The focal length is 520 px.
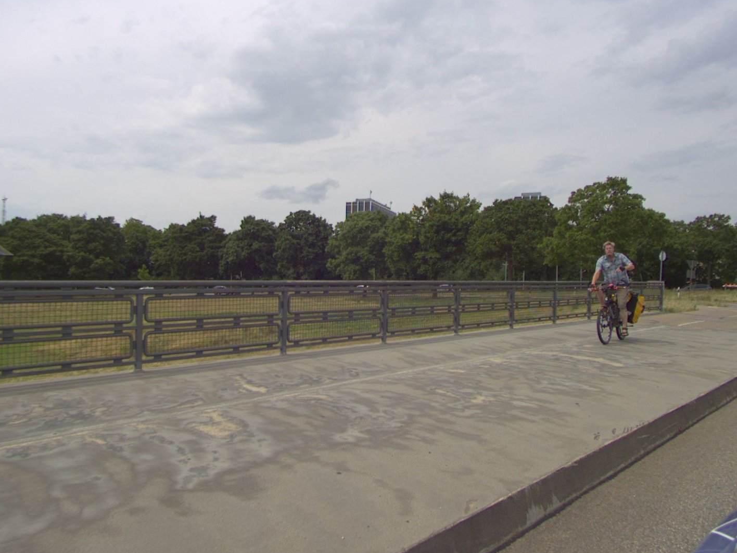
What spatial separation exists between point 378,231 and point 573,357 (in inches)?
2544

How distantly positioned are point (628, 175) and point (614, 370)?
4664 cm

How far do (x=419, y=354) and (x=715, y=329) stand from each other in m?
9.37

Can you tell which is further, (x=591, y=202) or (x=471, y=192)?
(x=471, y=192)

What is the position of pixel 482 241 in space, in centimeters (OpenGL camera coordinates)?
(1194, 358, -5640)

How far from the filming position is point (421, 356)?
7857mm

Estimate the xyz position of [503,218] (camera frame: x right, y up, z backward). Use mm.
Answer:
(14120, 5874, -56423)

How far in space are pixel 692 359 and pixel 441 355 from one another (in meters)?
3.94

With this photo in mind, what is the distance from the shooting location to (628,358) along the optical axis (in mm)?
8433

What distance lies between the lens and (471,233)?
205 ft

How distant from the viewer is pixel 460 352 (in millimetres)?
8364

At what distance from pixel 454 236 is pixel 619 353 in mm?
53589

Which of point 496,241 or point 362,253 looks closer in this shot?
point 496,241

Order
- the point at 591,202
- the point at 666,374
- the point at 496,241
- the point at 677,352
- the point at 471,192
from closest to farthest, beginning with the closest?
1. the point at 666,374
2. the point at 677,352
3. the point at 591,202
4. the point at 496,241
5. the point at 471,192

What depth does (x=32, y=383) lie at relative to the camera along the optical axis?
115ft

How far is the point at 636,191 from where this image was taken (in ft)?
156

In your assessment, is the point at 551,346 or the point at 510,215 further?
the point at 510,215

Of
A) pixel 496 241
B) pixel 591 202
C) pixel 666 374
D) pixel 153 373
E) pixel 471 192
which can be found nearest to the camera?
pixel 666 374

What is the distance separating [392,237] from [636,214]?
27780 mm

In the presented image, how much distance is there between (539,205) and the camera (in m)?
56.3

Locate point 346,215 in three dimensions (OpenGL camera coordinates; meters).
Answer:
(-3.32, 8.78, -77.78)

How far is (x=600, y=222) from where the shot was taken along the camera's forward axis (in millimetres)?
45088

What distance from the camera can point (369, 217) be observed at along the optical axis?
73.9m
